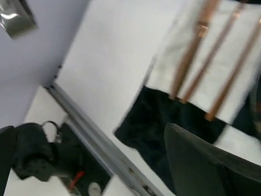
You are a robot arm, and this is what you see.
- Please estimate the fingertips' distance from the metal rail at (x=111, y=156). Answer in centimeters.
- About 31.7 centimeters.
